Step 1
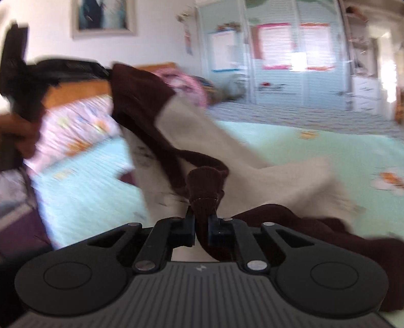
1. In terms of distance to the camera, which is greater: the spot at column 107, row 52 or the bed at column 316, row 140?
spot at column 107, row 52
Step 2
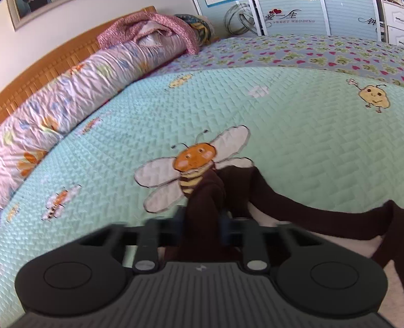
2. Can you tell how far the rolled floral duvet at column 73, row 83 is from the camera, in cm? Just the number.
64.7
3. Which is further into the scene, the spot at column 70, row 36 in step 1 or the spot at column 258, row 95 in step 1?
spot at column 258, row 95 in step 1
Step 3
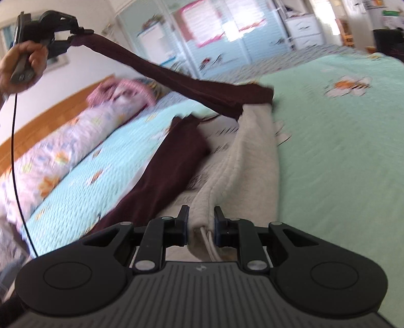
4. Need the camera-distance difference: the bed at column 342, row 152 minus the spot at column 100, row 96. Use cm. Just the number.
-96.3
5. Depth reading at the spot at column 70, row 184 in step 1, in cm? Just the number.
56.3
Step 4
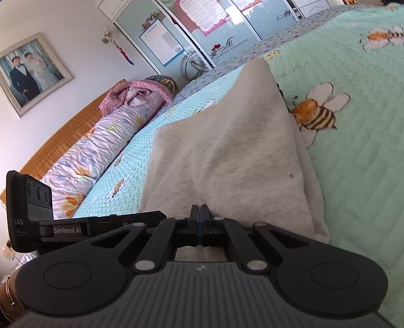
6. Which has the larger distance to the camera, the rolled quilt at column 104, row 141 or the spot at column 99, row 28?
spot at column 99, row 28
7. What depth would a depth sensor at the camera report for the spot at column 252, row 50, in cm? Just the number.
97.6
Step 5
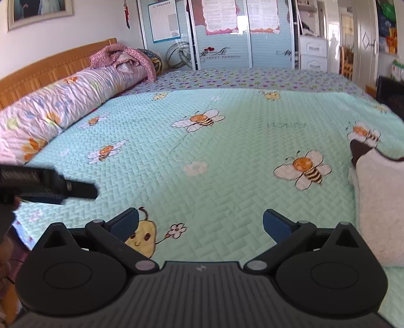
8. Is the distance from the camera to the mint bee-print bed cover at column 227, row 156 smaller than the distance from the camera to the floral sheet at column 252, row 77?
Yes
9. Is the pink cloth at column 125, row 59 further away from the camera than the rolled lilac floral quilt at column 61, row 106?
Yes
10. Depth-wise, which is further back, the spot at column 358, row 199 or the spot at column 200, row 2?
spot at column 200, row 2
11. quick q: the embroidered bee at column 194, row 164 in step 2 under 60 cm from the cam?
Yes
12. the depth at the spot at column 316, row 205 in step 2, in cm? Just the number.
15.6
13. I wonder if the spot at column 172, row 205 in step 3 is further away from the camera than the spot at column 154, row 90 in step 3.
No
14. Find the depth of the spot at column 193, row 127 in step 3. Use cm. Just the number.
42.2
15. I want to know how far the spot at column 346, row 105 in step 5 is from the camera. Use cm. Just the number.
59.9
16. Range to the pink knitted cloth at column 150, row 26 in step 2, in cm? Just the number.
81.1
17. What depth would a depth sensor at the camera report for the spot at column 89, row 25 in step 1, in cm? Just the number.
113.0
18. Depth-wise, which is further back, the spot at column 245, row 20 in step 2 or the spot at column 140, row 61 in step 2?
spot at column 245, row 20 in step 2
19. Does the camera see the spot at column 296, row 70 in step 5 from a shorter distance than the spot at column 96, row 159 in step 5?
No
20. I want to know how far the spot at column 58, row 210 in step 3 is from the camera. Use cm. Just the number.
50.6
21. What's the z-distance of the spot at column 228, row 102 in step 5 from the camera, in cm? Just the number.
71.2
